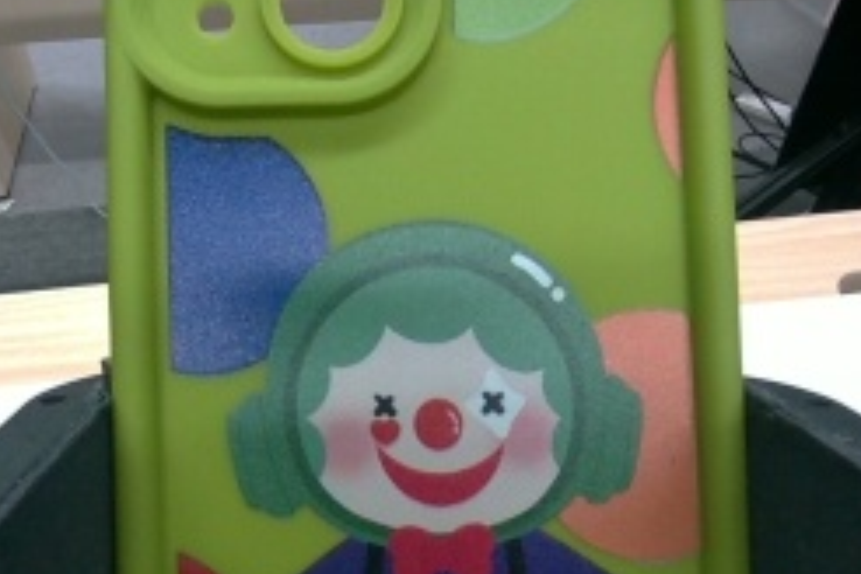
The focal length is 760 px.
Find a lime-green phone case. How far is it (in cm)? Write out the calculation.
Location: (428, 372)
Endpoints: (113, 368), (736, 359)
Span in pixels = sqrt((736 - 113)^2 + (368 - 359)^2) = 623 px
Actual span ≈ 6.9 cm
Distance from the camera = focal length * actual span / span in pixels = 760 * 6.9 / 623 = 8.4 cm
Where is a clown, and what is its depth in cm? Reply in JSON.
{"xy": [439, 418], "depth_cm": 8.4}
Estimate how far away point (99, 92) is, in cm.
204.0
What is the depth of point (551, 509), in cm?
8.5
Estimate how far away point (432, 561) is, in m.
0.084
